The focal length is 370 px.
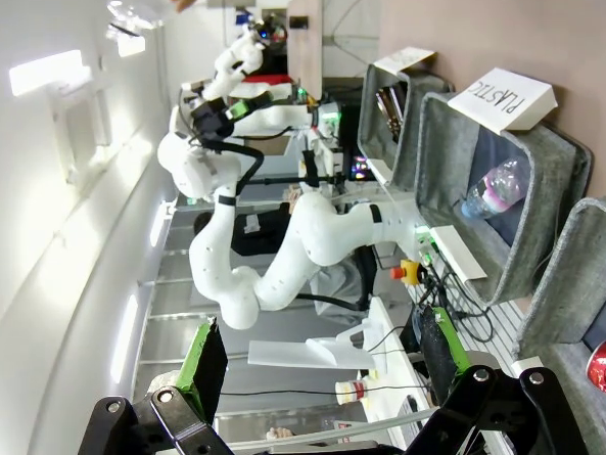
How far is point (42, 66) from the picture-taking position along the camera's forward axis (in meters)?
1.86

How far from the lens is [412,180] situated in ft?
2.26

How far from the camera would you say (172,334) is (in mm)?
3390

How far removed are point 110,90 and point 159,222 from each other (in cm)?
184.7

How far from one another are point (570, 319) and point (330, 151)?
1.80 metres

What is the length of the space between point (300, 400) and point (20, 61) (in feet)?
11.46

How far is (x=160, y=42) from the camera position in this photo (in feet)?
14.62

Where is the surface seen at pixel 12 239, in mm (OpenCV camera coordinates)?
(-1573, 55, 1581)

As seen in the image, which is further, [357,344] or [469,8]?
[357,344]

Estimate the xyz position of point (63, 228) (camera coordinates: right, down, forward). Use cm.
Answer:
(-161.4, -0.3, 215.5)

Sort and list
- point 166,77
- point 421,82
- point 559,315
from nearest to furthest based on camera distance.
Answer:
point 559,315
point 421,82
point 166,77

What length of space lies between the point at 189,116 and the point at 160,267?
12.349 feet

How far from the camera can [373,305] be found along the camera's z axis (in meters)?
1.29

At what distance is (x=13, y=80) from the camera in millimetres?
1567

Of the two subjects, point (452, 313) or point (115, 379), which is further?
point (115, 379)

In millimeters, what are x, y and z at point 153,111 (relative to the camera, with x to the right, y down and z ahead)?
(-1917, -1491, 4377)

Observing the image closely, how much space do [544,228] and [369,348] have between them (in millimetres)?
902

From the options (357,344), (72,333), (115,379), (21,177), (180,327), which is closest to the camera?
(357,344)

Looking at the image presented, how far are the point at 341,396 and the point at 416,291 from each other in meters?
0.54

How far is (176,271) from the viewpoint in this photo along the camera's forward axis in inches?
164.82

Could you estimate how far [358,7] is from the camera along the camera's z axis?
1734mm

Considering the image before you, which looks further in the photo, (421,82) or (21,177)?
(21,177)

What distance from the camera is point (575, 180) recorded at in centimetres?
34.5
